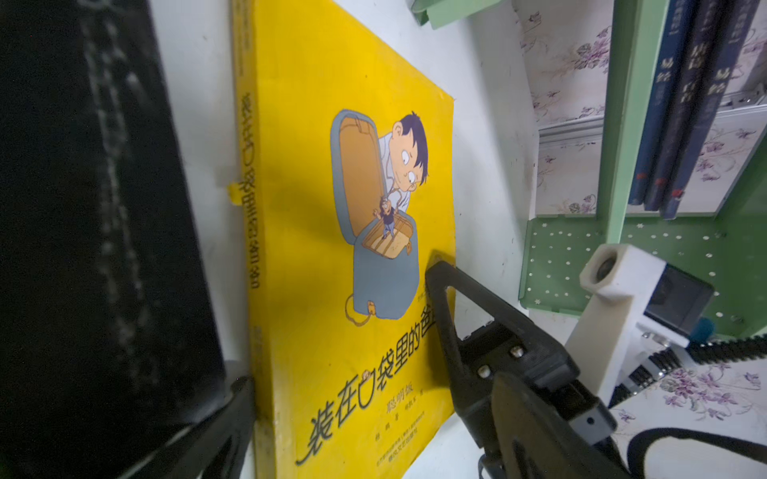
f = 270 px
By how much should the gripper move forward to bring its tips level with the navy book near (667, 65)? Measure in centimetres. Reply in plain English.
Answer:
The forward offset of the navy book near (667, 65) from the gripper's fingertips along the approach axis is 11.5 centimetres.
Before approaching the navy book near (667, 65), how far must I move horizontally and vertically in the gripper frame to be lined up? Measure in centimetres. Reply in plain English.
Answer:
In the tool frame, pointing the fingers straight at the navy book near (667, 65) calls for a shift of 16.7 centimetres right and 10.0 centimetres up.
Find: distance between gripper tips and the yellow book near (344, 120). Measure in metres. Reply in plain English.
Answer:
The separation between the fingertips and the yellow book near (344, 120) measures 0.098 metres.
